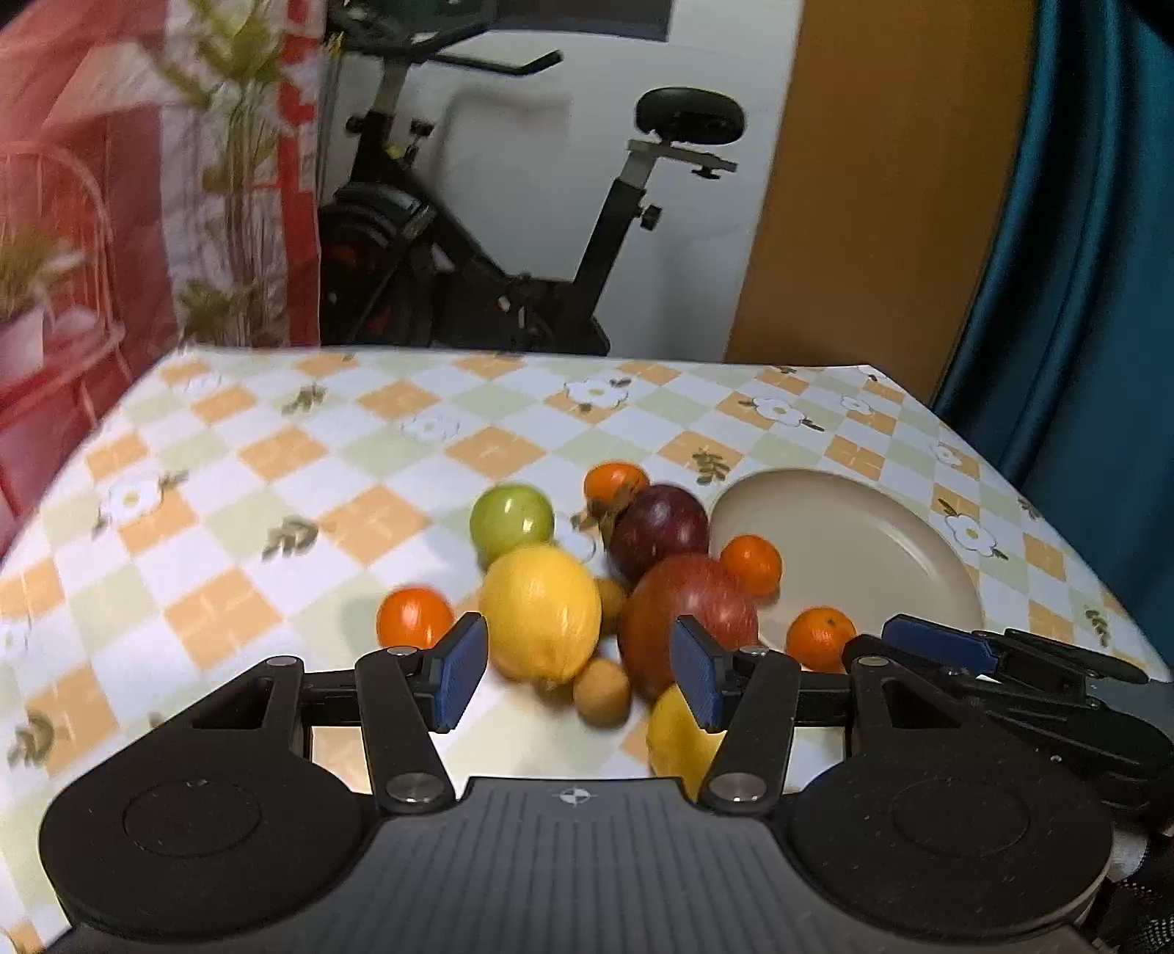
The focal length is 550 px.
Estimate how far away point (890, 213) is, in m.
0.55
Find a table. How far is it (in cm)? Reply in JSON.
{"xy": [221, 514], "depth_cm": 30.2}
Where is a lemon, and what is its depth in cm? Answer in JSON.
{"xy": [540, 613], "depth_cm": 22.5}
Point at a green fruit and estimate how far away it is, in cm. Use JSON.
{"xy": [512, 519], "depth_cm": 28.3}
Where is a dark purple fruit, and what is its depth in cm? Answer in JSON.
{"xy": [659, 525], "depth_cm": 27.4}
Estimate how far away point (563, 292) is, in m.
1.09
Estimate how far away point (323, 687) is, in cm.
9.1
